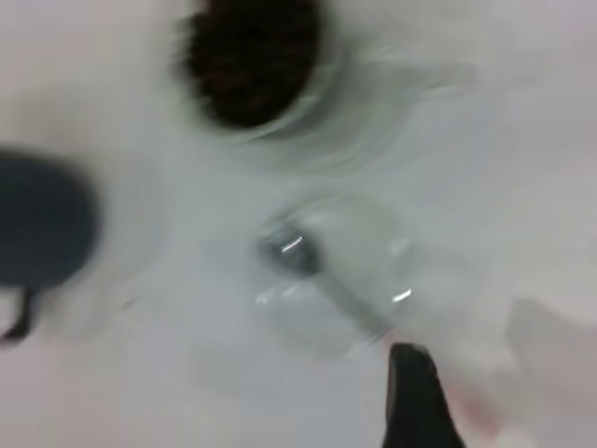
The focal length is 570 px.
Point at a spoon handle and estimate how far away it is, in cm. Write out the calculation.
Location: (366, 316)
Edge pixels: (323, 273), (385, 335)
Span in pixels = √((385 - 323)² + (335 - 273)²) = 88 px
True span ≈ 4.4 cm
Distance = focal length · true span / span in pixels = 570 · 4.4 / 88 = 28.5 cm
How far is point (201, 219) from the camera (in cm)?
32.6
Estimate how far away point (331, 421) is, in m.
0.290
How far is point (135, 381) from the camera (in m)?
0.344
